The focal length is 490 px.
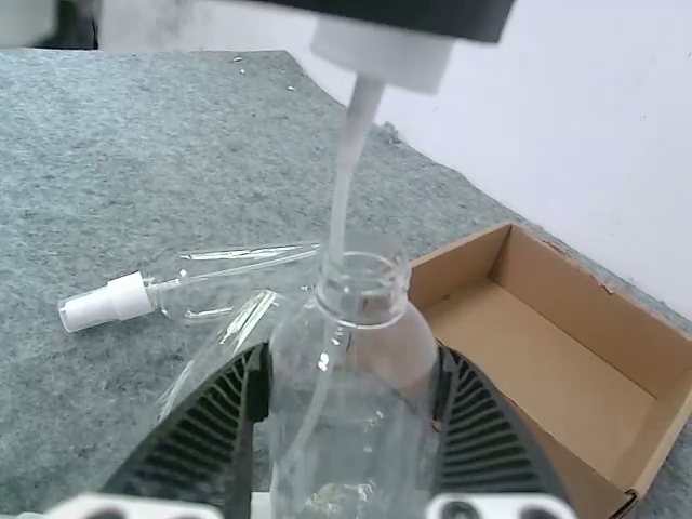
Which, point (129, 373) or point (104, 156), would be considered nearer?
point (129, 373)

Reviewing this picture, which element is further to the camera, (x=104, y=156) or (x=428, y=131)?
(x=428, y=131)

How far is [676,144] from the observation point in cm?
41.0

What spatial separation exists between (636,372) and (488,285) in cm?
11.6

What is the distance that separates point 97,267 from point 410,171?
1.099ft

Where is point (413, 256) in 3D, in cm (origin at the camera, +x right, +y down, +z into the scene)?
(4.7, -0.3, 39.8)

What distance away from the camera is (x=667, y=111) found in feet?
1.342

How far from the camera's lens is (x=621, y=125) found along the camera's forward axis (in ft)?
1.431

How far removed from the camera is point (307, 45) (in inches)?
27.07

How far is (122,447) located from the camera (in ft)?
0.708

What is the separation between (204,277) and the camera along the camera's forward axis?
1.035 feet

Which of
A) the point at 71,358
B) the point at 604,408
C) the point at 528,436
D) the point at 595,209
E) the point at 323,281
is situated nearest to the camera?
the point at 528,436

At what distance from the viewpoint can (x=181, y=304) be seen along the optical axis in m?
0.292

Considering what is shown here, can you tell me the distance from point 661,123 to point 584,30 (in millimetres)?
107

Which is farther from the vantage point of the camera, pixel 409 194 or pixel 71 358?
pixel 409 194

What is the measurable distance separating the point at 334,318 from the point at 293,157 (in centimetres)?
39.8

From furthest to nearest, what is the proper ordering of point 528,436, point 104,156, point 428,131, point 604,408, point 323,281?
point 428,131 > point 104,156 > point 604,408 > point 323,281 > point 528,436

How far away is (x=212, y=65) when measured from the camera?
2.131 feet

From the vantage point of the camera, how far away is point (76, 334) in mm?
257

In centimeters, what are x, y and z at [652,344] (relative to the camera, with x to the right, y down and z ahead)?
(19.6, 5.6, 32.4)

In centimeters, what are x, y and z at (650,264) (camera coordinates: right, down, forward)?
(26.6, 0.4, 44.4)

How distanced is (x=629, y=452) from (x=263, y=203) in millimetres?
309

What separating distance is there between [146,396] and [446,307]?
0.204 m
